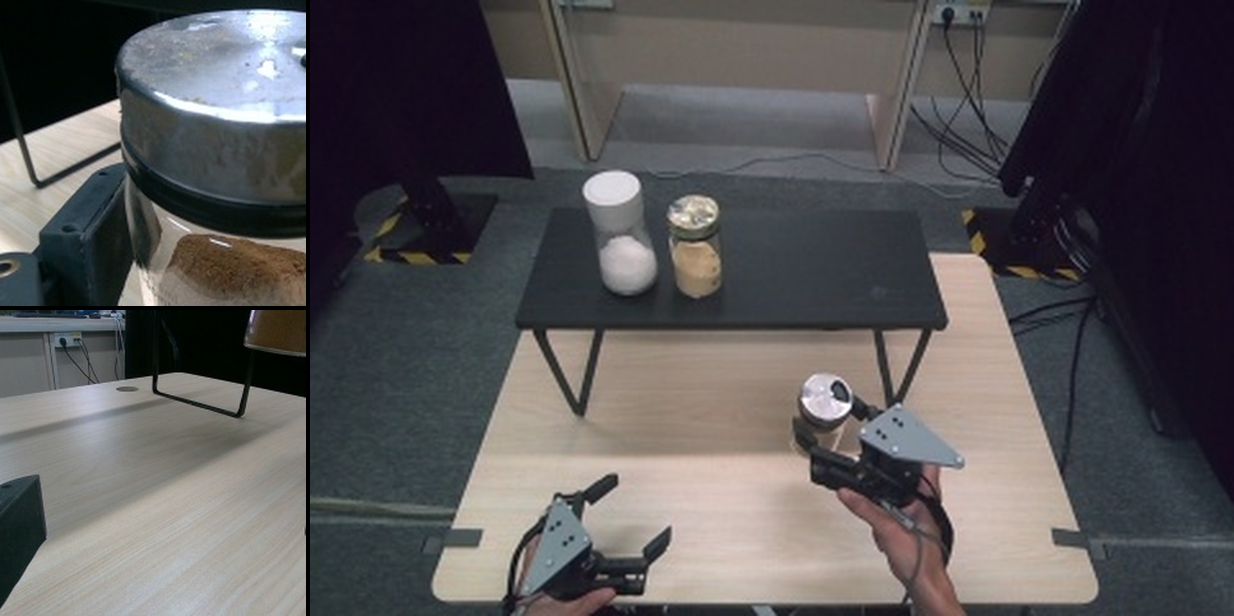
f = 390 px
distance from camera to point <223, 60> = 52 mm
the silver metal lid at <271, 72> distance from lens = 48 mm
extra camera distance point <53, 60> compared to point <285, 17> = 1012 mm
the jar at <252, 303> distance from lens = 55 mm
